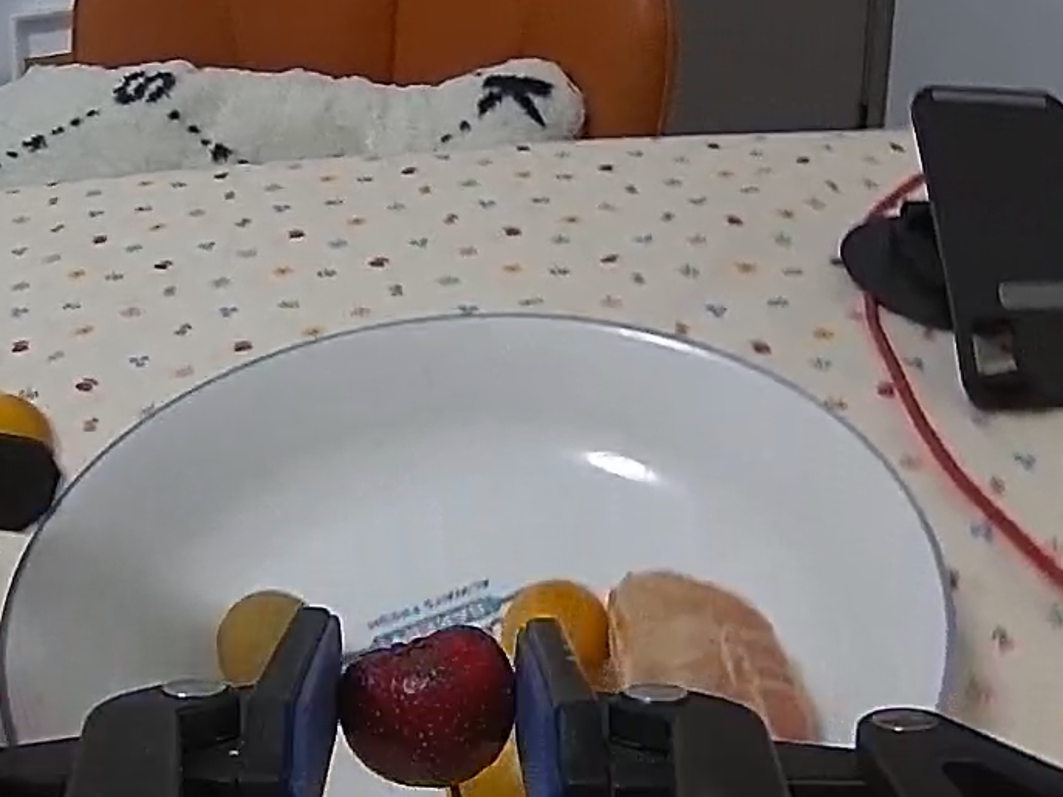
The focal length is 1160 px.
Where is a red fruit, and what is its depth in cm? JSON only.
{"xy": [423, 708], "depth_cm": 12.3}
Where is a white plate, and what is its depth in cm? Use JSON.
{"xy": [381, 469], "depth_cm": 31.6}
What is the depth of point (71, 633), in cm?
24.9
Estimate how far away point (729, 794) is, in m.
0.08
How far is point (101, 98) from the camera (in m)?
0.80
